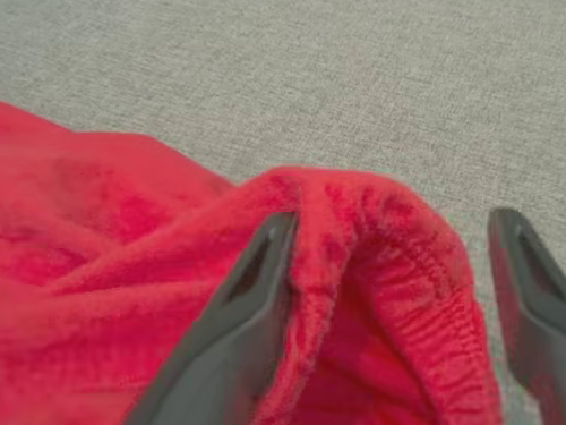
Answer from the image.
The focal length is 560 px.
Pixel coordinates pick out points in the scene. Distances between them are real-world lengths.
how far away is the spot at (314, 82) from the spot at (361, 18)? That's roughly 0.043 m.
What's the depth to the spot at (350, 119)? Estimated at 0.191 m.
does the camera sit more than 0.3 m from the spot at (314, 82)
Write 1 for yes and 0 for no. 0
